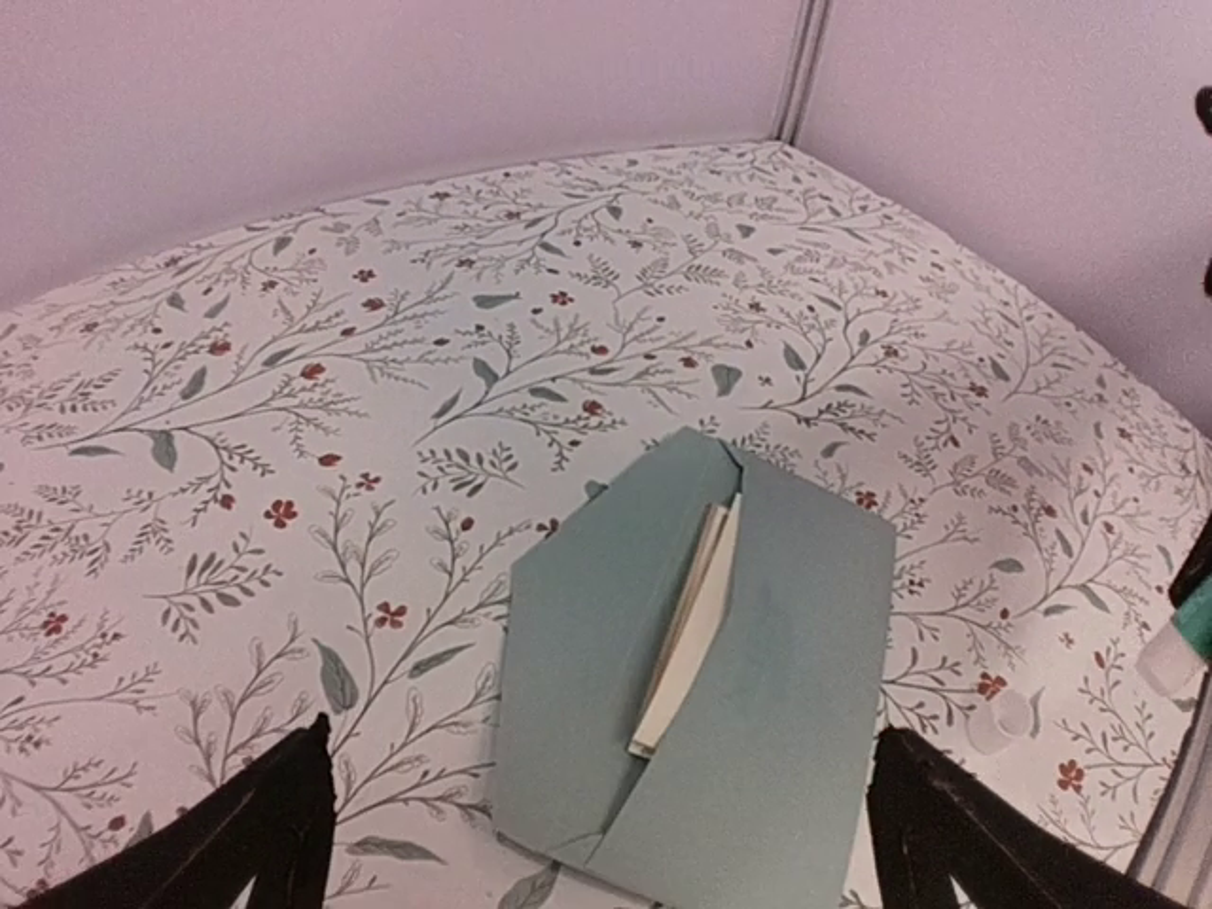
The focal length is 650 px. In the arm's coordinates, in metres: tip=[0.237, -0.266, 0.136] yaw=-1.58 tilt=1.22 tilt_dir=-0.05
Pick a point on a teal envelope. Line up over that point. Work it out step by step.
Teal envelope: at (739, 819)
Spot straight below the gripper: (553, 869)
Offset right in the picture: about 0.065 m
Offset up in the picture: about 0.017 m
Picture right, in the arm's axes = (cos(yaw), sin(yaw)) = (cos(-1.58), sin(-1.58)) = (-0.009, -1.000)
Picture up, in the arm's axes = (-sin(yaw), cos(yaw)) = (1.000, -0.009)
Move = offset right * picture right + offset up * picture up = 0.065 * (-0.009, -1.000) + 0.017 * (1.000, -0.009) = (0.016, -0.065) m
New position = tip + move = (0.237, -0.266) + (0.016, -0.065) = (0.253, -0.331) m
Length of the move = sqrt(0.016^2 + (-0.065)^2) = 0.067 m
Lined up to begin with (within 0.02 m)? 0.067 >= 0.02, so no
